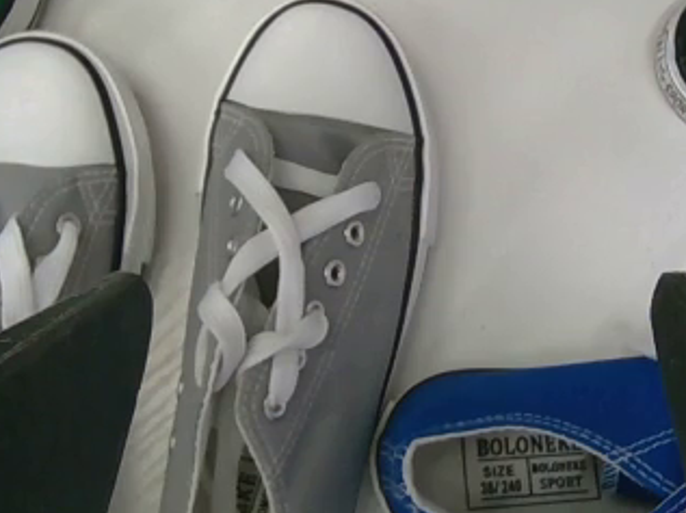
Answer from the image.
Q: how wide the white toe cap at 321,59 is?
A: It's about 5.7 cm across.
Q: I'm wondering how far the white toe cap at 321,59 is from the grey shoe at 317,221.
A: Roughly 6.8 cm in a straight line.
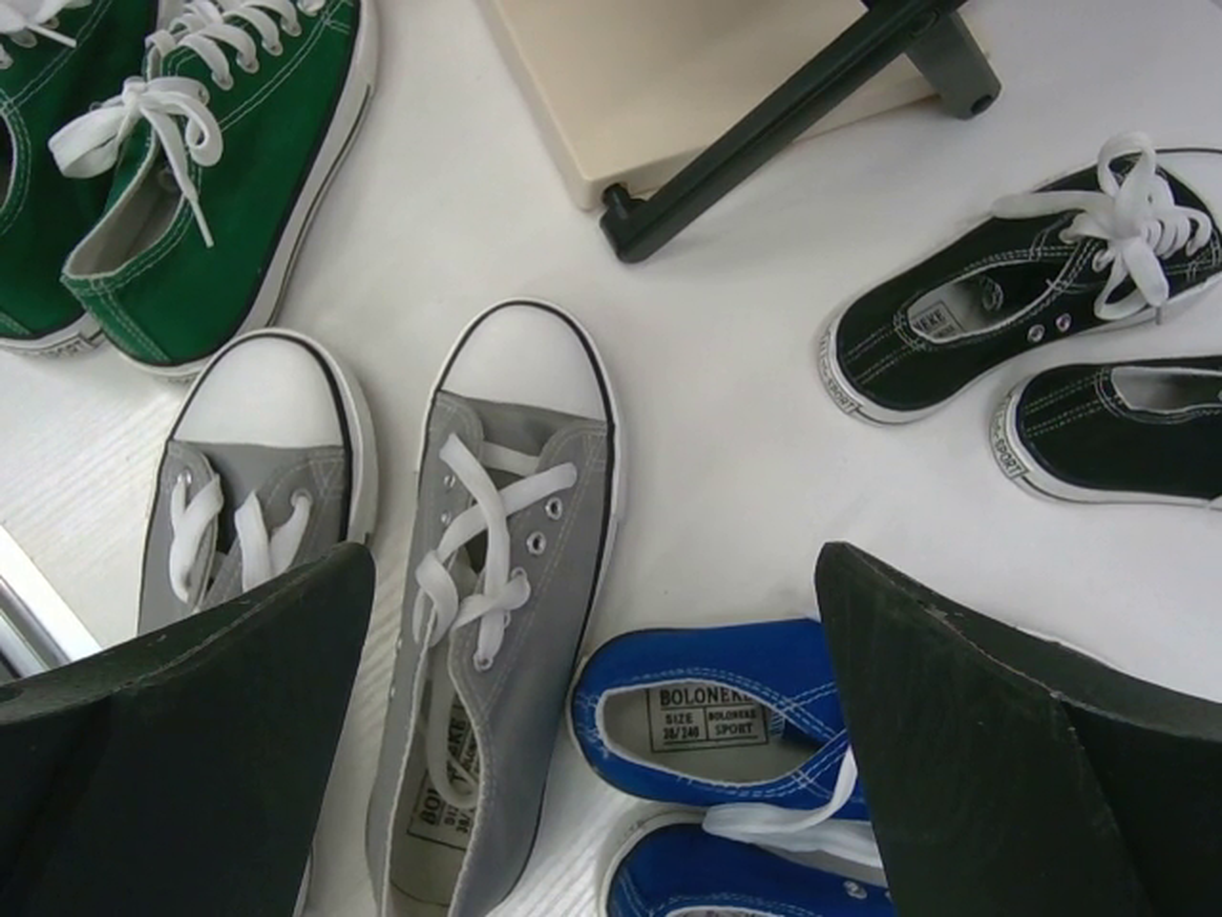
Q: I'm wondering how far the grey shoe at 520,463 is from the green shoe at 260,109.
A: Roughly 19.9 cm in a straight line.
